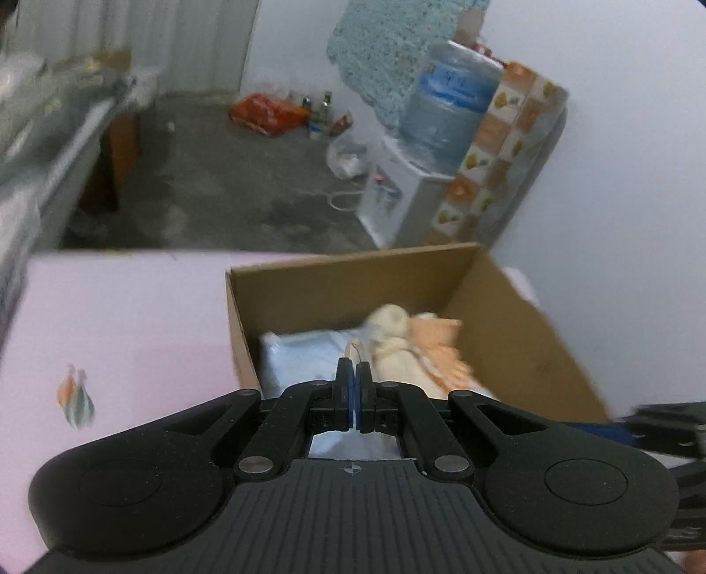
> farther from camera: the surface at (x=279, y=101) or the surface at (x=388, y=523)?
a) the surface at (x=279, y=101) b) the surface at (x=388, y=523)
a
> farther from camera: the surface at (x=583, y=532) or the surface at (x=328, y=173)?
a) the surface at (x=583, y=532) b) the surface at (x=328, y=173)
b
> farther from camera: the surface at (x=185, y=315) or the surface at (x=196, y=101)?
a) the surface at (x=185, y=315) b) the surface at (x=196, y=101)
b
